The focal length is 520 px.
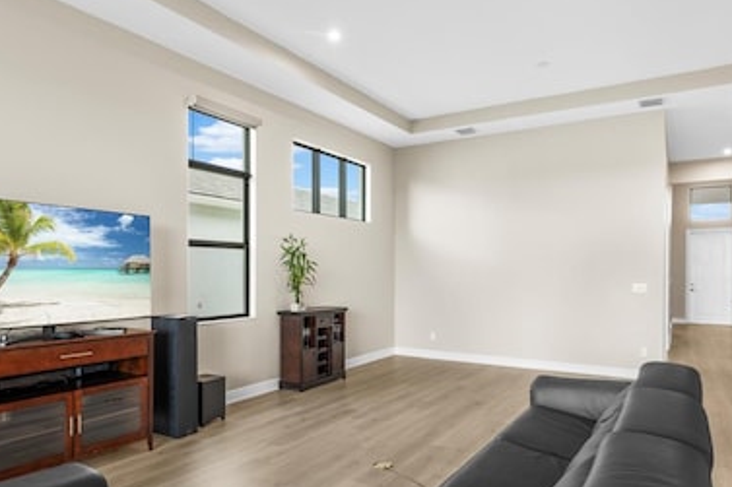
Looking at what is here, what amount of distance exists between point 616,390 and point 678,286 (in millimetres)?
10307

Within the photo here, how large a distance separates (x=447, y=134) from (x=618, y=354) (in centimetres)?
348

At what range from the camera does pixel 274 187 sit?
5487mm

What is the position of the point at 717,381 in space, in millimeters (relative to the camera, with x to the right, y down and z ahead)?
(3948, 1564, 5739)

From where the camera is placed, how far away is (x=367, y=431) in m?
3.98

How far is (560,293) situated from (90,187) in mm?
5284

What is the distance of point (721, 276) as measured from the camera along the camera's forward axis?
1109 centimetres

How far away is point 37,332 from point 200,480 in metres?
1.42

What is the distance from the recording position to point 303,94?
210 inches

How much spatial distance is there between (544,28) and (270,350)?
390 cm

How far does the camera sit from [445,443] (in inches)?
147

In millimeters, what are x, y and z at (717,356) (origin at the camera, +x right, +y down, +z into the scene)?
(5008, 1625, 7304)

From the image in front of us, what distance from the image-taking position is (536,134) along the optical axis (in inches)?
265

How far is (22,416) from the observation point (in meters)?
2.96

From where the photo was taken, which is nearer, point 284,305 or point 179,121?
point 179,121

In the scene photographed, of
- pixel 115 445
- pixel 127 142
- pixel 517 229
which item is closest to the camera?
pixel 115 445

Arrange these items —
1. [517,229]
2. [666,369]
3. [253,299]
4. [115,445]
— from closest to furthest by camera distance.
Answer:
[666,369] → [115,445] → [253,299] → [517,229]

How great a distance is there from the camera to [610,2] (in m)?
3.91

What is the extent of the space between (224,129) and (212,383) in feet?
7.88

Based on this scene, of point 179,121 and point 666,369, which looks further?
point 179,121

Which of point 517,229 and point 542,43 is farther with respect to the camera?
point 517,229

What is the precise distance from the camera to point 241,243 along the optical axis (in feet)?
17.1

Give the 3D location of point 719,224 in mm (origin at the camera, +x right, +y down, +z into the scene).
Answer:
(7567, -383, 11158)
